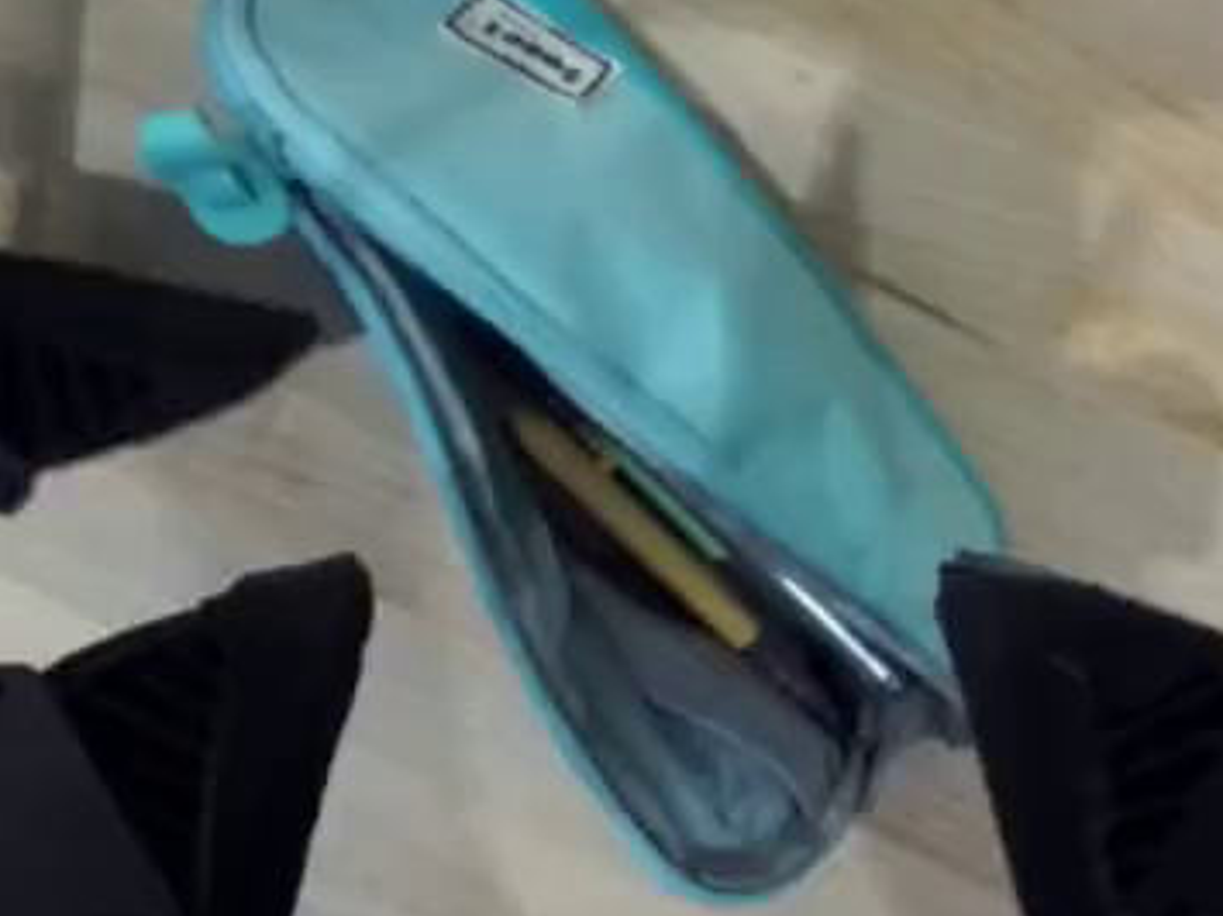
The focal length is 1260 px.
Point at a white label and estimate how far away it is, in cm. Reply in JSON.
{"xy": [487, 22], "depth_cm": 25.2}
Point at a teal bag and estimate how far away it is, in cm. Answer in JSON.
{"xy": [442, 125], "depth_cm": 22.9}
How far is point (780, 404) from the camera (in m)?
0.25
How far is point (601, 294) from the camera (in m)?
0.23
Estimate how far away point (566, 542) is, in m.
0.31
